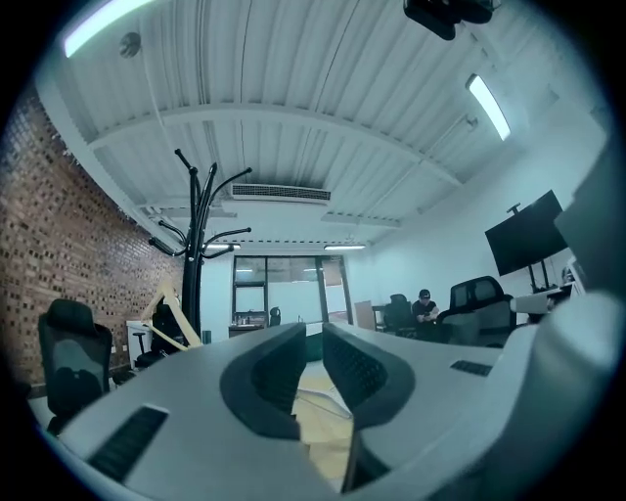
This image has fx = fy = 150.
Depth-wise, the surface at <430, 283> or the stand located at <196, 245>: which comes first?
the stand located at <196, 245>

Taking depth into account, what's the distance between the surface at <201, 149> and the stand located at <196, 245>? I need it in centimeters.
229.8cm

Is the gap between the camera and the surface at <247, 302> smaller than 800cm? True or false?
true

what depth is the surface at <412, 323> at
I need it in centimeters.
235.4cm

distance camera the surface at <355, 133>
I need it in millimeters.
1639mm

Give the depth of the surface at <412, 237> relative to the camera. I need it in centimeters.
431.1cm

